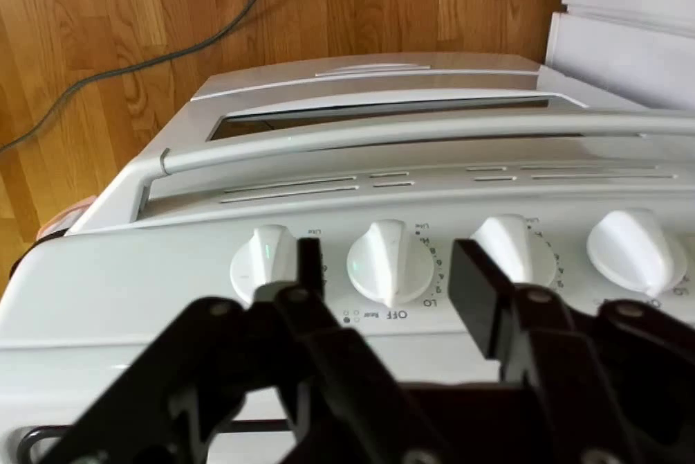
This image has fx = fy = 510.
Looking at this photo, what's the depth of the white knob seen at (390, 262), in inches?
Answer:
The depth is 11.3 inches.
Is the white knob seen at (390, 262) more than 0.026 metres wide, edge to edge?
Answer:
Yes.
